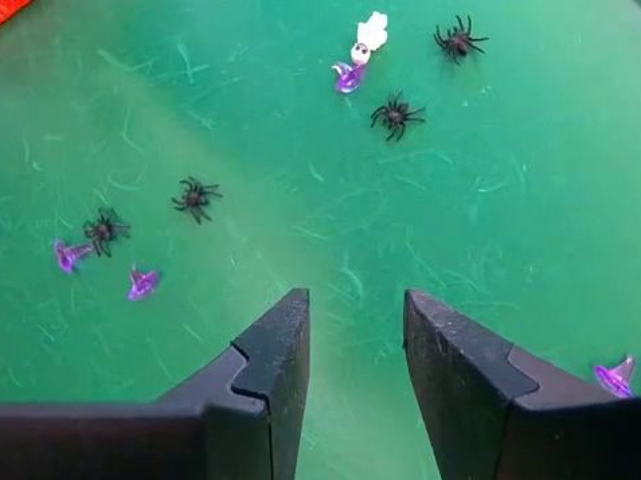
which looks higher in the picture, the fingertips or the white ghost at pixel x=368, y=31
the white ghost at pixel x=368, y=31
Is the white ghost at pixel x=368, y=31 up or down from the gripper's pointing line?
up
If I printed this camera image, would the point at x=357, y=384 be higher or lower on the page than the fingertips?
lower
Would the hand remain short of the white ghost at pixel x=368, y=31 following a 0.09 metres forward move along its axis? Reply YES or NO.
YES
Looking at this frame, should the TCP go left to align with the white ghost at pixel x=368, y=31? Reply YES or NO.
NO
